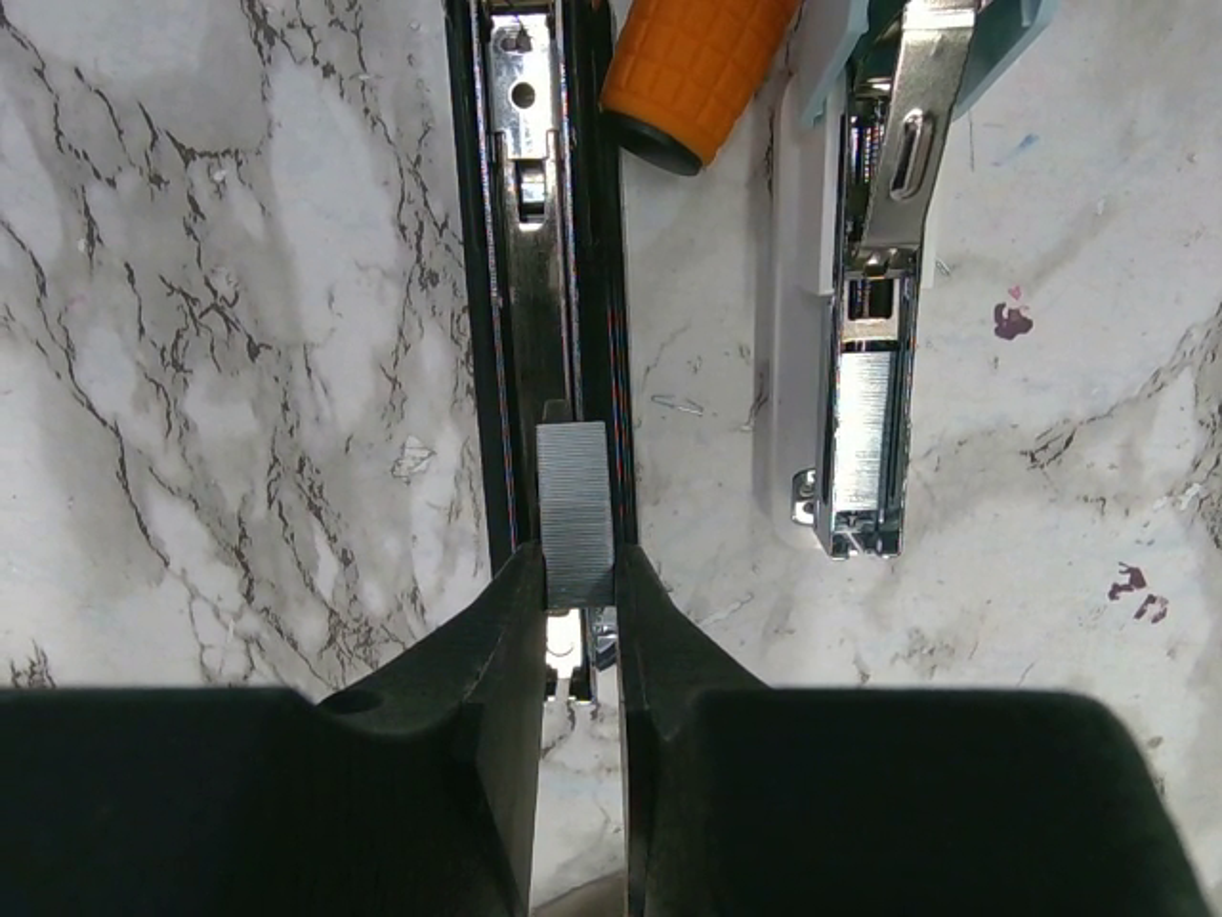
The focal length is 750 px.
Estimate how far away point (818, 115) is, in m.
0.129
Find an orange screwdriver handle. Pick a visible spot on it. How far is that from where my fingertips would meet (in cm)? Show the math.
Where the fingertips would meet: pixel (583, 562), depth ≈ 14.9 cm
Orange screwdriver handle: pixel (690, 65), depth ≈ 12.7 cm
Forward = object depth - fingertip depth = 12.7 - 14.9 = -2.2 cm
Right of the fingertips ≈ 1.9 cm
Down from the fingertips ≈ -8.8 cm
Total distance = √(forward² + right² + down²) = √((-2.2)² + 1.9² + (-8.8)²) = 9.3 cm
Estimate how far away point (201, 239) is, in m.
0.161
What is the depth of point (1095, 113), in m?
0.154
